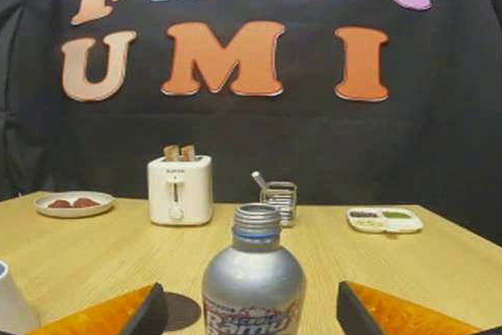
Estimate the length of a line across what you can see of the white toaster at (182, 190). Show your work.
Actual span ≈ 12.3 cm
Opposite edges: (147, 192), (211, 189)
Span in the image = √((211 − 147)² + (192 − 189)²) = 64 px
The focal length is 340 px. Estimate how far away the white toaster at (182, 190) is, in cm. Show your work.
Depth = focal length × actual span ÷ span in the image = 340 × 12.3 ÷ 64 = 65.3 cm
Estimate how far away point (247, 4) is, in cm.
84.0
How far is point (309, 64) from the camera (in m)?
0.85
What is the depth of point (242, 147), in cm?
89.6
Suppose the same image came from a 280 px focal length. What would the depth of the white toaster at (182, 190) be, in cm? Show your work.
Depth = focal length × actual span ÷ span in the image = 280 × 12.3 ÷ 64 = 53.8 cm
